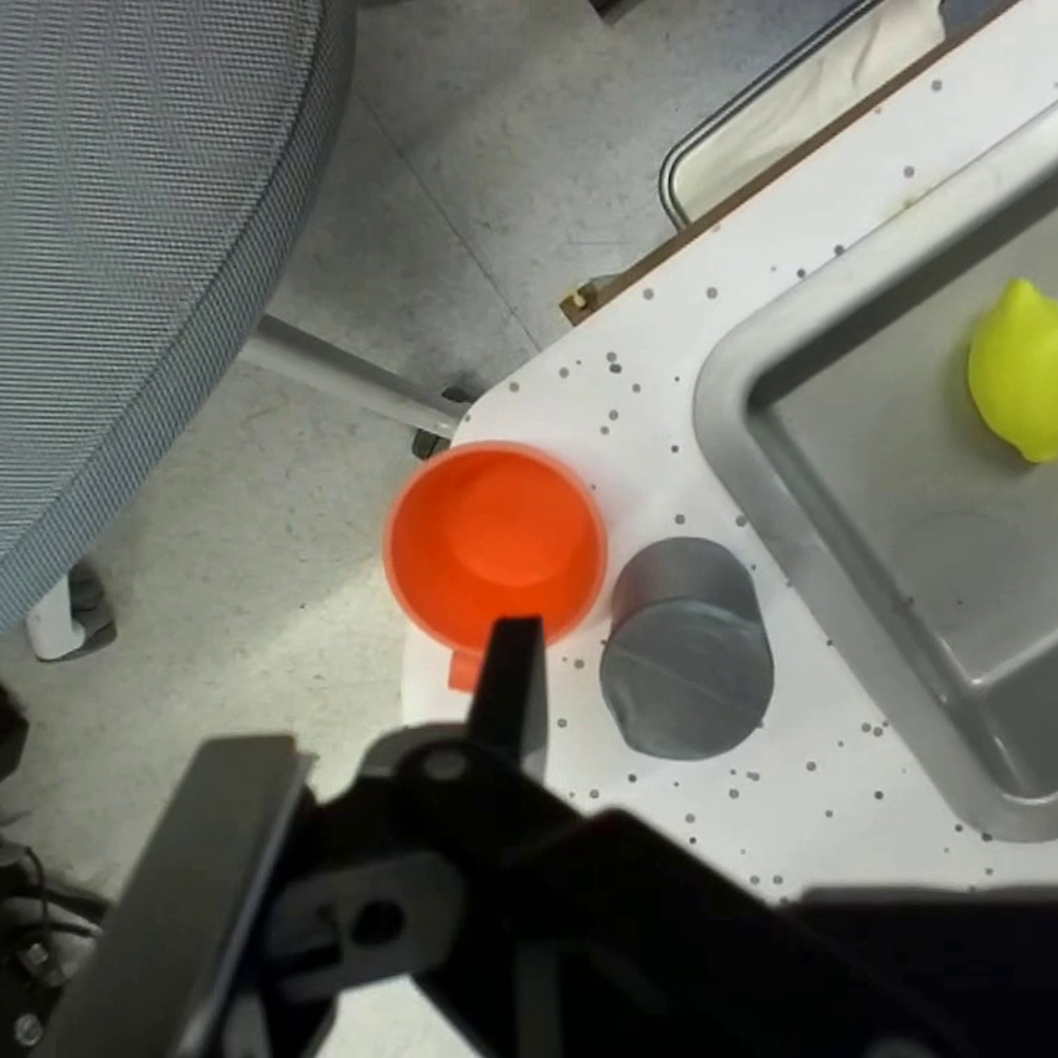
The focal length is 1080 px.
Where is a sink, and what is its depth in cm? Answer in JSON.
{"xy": [853, 595], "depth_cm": 31.6}
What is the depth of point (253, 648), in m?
0.915
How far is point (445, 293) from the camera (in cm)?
84.3
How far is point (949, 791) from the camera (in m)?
0.324
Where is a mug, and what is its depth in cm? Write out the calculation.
Position in the image: (494, 544)
Opposite edges: (401, 607), (585, 493)
Span in the image = √((585 − 401)² + (607 − 493)²) = 216 px
Actual span ≈ 6.3 cm
Depth = focal length × actual span / span in the image = 1080 × 6.3 / 216 = 31.5 cm
